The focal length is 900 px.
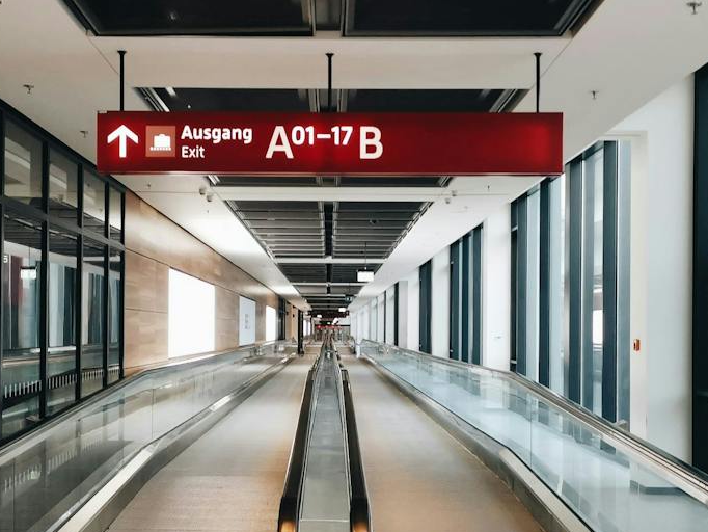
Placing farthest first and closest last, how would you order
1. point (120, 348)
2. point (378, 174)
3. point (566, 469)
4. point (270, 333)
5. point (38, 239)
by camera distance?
point (270, 333) > point (120, 348) > point (38, 239) > point (566, 469) > point (378, 174)

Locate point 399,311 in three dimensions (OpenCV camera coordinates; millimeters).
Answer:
(2174, 2256, 44277)

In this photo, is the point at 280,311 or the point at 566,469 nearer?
the point at 566,469

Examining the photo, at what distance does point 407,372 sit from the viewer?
687 inches

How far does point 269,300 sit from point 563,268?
101ft

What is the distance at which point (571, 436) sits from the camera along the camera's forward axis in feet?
22.5

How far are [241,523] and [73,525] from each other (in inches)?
56.4

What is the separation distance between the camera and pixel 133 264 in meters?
12.2

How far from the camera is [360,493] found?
4488 mm

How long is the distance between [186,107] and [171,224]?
699cm

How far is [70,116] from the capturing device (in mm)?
7570

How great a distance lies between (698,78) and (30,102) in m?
6.24

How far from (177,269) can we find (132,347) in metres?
3.88

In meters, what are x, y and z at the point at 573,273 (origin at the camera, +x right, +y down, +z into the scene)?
(3.31, 0.14, 13.86)

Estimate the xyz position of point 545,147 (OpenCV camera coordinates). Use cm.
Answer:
(112, -69, 542)

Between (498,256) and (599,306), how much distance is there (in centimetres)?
560

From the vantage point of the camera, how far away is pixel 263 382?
60.3 feet

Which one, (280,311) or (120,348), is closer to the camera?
(120,348)

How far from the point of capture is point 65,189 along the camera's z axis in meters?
8.99

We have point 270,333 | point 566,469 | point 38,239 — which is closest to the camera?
point 566,469

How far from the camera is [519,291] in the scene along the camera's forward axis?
17.8 meters

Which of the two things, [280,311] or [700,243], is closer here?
[700,243]

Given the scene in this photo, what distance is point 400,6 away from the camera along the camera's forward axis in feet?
17.5
